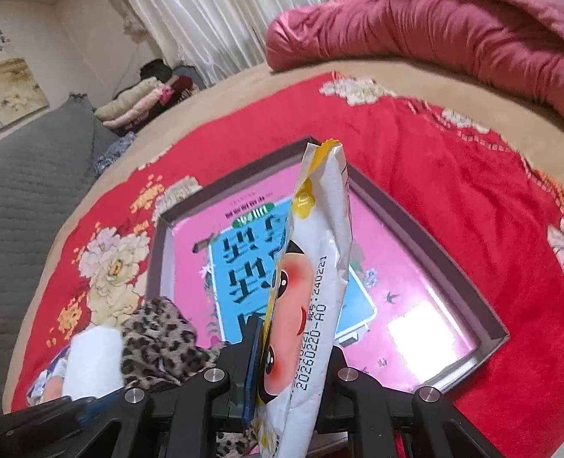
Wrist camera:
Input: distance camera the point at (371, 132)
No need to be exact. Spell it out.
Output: Thirty-three centimetres.
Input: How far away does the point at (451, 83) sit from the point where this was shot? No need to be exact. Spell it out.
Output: Forty centimetres.
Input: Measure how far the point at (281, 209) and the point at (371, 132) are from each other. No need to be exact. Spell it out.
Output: Eighteen centimetres.
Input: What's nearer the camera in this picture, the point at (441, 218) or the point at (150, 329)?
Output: The point at (150, 329).
